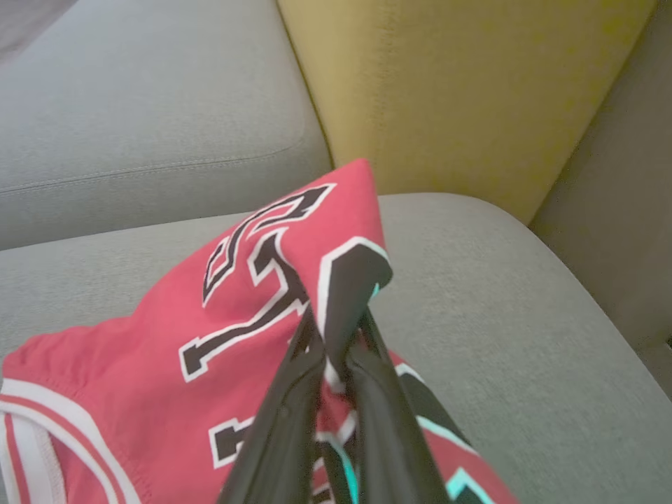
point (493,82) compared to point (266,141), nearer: Point (493,82)
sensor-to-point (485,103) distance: 37cm
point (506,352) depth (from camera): 22cm
